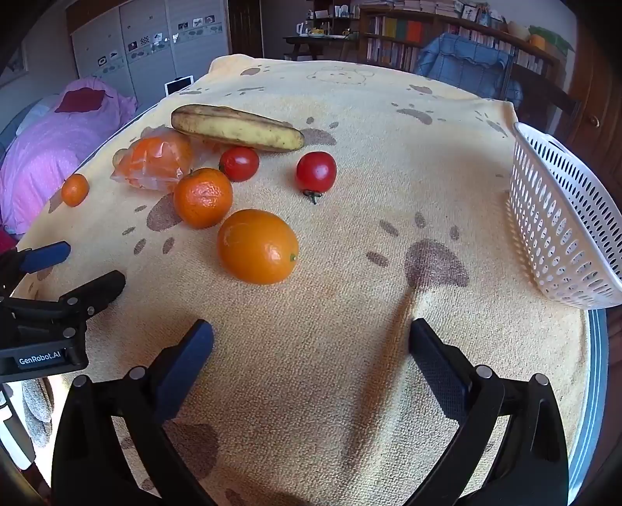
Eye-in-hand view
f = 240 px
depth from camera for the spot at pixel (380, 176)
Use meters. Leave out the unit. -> 0.173
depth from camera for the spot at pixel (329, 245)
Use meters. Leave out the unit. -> 0.138
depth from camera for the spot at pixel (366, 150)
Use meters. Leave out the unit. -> 0.194
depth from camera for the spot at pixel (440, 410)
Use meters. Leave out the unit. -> 0.082
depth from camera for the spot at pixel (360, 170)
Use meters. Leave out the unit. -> 0.177
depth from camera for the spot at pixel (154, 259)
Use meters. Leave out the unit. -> 0.134
